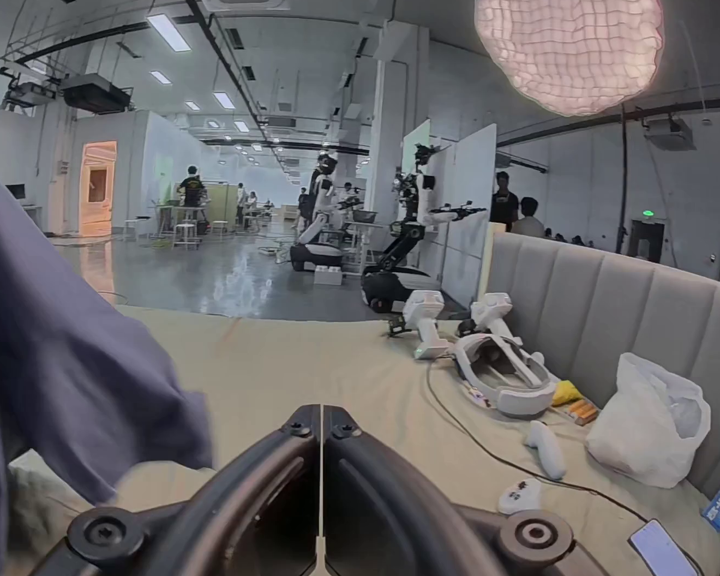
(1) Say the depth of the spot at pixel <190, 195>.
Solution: 5.56 m
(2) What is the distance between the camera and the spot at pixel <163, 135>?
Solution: 5.44 m
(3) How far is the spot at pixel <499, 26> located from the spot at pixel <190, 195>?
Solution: 6.27 m
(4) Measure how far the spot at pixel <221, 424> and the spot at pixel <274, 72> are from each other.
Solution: 7.68 m
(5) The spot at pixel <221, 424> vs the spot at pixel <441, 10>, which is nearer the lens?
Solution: the spot at pixel <221, 424>
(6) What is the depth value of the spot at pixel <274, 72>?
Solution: 5.84 m
